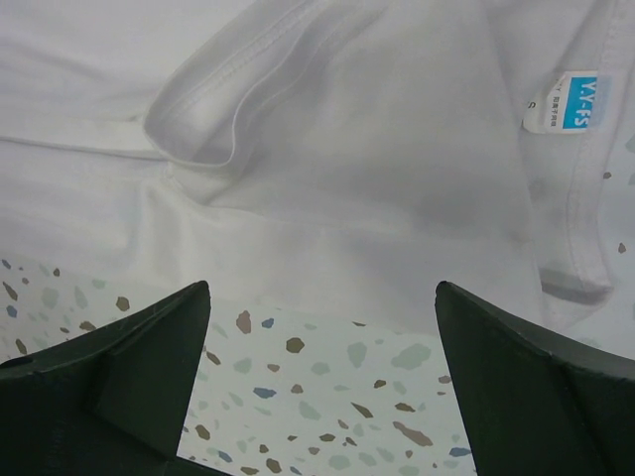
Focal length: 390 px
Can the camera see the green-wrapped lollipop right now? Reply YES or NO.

NO.

distance from camera to the neck label?

The neck label sits about 16.5cm away.

